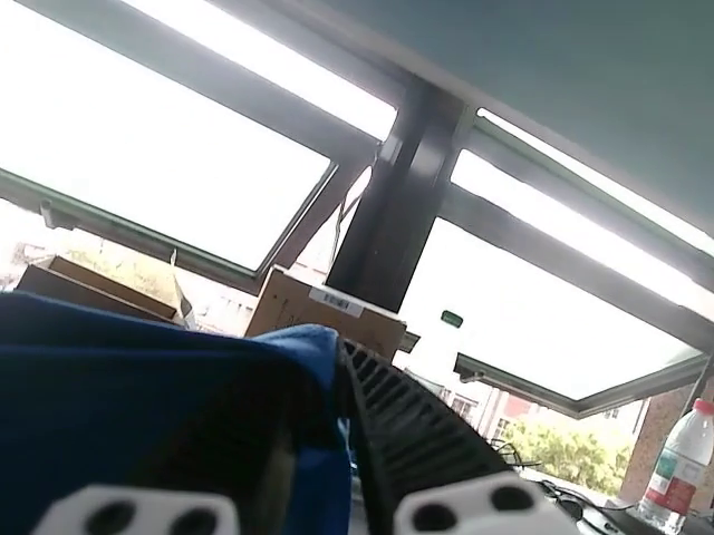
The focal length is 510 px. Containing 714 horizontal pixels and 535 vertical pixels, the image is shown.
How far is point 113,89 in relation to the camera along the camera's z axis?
0.57m

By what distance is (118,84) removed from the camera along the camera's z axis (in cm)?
56.7

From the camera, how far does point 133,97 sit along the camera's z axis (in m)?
0.58

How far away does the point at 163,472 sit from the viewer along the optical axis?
84 millimetres

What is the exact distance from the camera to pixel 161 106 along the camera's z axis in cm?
58.5

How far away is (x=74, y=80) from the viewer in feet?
1.87

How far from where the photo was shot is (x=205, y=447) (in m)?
0.09

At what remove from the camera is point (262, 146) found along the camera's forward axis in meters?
0.61
